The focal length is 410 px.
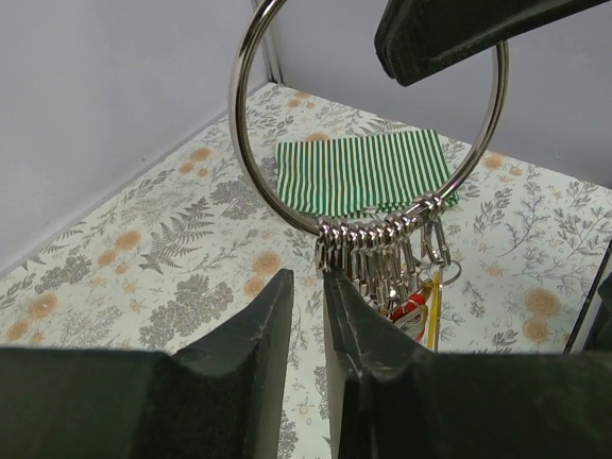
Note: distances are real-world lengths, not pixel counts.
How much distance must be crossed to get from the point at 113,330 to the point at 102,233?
19.6 centimetres

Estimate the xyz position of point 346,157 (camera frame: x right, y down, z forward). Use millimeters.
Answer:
(69, -121, 695)

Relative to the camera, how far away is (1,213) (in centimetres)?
63.7

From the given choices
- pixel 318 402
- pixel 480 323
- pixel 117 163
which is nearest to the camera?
pixel 318 402

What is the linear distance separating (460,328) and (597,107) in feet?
1.29

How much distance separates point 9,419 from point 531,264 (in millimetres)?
587

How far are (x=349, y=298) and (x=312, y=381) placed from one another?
1.267 ft

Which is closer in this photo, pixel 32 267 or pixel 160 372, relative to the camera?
pixel 160 372

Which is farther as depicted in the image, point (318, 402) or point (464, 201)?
point (464, 201)

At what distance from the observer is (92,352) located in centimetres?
3.5

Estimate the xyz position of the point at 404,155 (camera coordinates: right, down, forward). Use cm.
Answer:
(16.2, -12.2, 67.8)

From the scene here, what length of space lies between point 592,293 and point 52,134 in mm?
792

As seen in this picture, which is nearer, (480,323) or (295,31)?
(480,323)

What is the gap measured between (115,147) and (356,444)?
77.9 cm

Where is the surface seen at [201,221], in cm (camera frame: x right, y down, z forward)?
(-16.6, -1.3, 66.2)

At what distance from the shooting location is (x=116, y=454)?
0.097 ft

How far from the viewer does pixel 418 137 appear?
2.322 feet

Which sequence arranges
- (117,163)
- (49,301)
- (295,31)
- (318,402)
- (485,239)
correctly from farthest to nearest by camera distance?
(295,31)
(117,163)
(49,301)
(485,239)
(318,402)

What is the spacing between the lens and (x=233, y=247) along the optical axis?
61.7 cm

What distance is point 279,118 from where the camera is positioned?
82.2 centimetres

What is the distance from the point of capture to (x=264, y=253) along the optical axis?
601mm

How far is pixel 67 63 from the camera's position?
62.4cm

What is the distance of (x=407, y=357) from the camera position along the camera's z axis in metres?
0.07
